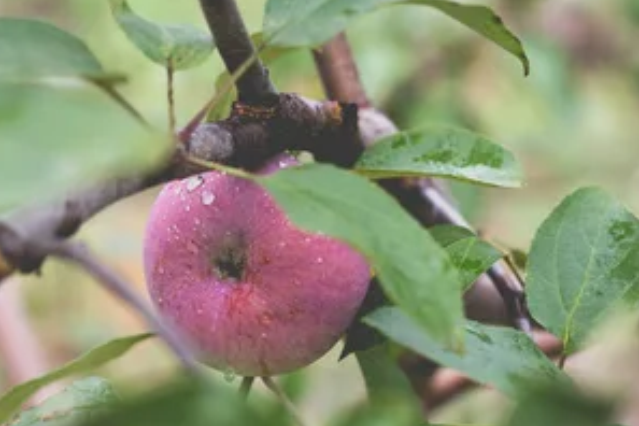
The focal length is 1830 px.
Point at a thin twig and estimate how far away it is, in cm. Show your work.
Position in the image: (128, 297)
Edges: (61, 244), (199, 366)
Size in the image = √((199 − 61)² + (366 − 244)²) = 184 px
Actual size ≈ 5.5 cm
Depth = focal length × actual size ÷ size in the image = 1830 × 5.5 ÷ 184 = 54.7 cm
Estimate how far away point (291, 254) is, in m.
0.517
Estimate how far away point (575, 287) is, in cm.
52.9
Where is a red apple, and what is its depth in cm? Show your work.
Position in the image: (248, 276)
Edges: (151, 209), (338, 338)
Size in the image = √((338 − 151)² + (338 − 209)²) = 227 px
Actual size ≈ 6.5 cm
Depth = focal length × actual size ÷ size in the image = 1830 × 6.5 ÷ 227 = 52.4 cm
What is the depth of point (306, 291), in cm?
51.3
